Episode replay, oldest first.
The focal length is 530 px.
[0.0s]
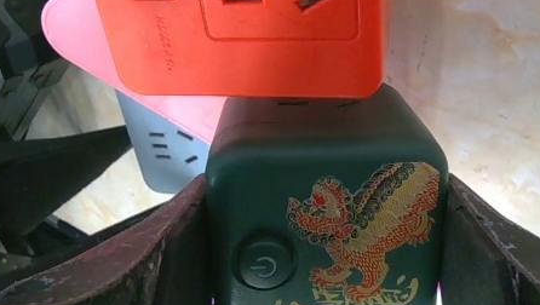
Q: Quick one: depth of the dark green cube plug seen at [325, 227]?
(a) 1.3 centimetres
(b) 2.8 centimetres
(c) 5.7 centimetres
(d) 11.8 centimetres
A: d
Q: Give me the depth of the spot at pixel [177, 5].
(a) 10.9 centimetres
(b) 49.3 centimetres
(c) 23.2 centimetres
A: a
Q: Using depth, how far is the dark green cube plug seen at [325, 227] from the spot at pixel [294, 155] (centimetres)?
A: 1.8 centimetres
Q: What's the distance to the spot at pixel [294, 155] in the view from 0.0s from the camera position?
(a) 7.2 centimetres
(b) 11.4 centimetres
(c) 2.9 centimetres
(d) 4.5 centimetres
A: b
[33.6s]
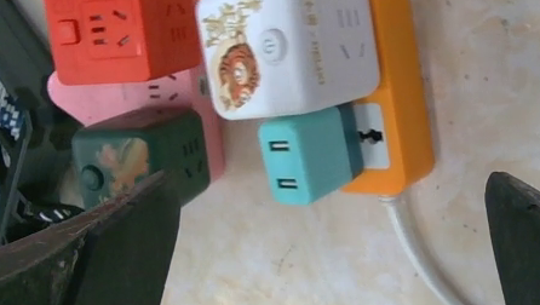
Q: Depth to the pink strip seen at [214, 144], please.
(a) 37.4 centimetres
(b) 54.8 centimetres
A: a
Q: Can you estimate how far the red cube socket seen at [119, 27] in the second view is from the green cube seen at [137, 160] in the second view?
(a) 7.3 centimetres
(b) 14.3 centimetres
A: a
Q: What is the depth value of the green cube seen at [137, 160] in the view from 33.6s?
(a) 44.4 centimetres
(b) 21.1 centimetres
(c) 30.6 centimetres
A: c
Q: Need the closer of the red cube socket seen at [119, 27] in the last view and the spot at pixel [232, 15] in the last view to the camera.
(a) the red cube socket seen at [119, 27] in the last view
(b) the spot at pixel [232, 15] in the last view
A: b
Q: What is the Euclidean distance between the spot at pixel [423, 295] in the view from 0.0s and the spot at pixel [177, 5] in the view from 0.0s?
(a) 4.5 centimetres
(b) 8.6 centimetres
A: b
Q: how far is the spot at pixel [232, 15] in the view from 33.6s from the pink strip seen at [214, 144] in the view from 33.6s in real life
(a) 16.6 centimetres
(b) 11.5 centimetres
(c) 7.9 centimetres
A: a
